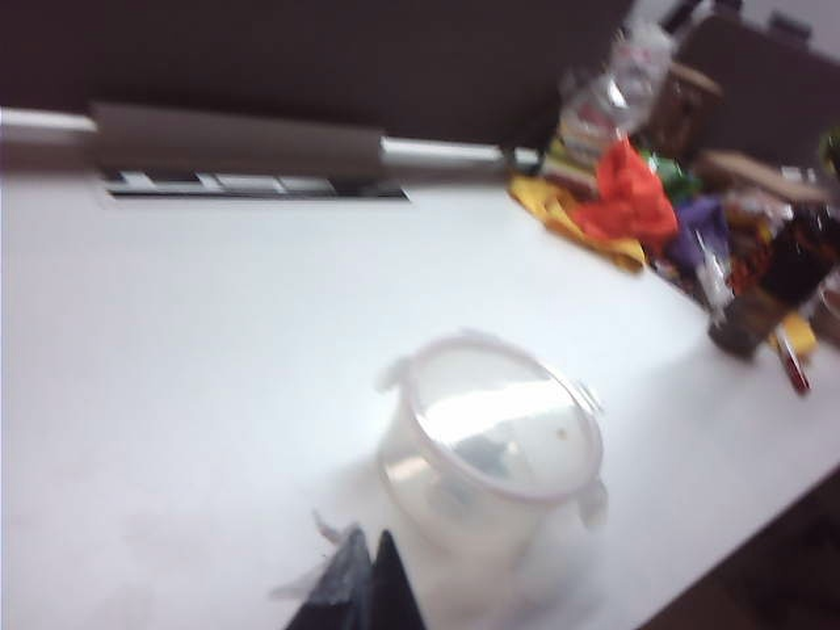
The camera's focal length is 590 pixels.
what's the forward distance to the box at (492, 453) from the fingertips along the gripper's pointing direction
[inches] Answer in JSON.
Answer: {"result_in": 10}
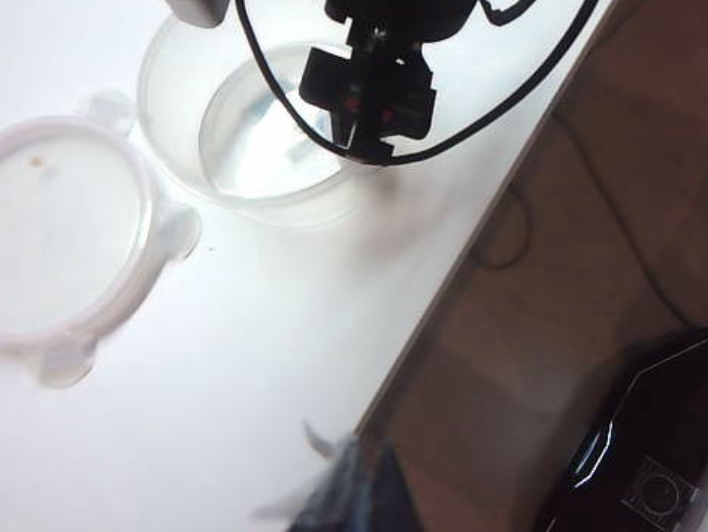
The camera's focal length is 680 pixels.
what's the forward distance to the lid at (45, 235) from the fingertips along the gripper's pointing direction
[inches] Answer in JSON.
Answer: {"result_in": 12}
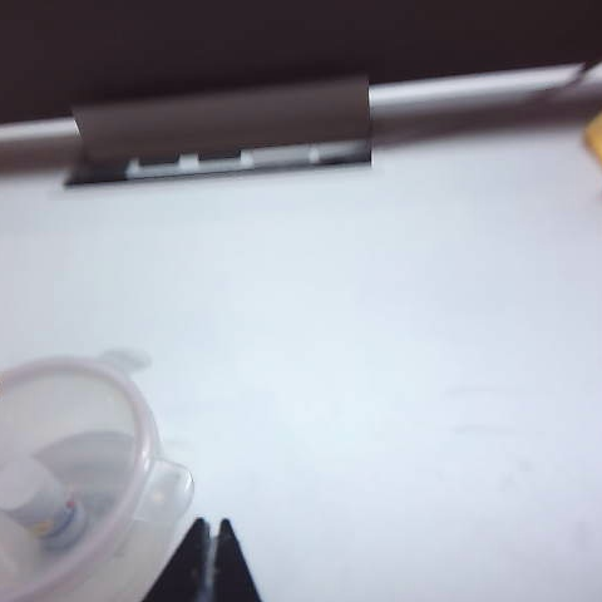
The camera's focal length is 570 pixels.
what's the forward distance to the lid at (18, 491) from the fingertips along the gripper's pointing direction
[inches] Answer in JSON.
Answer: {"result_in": 6}
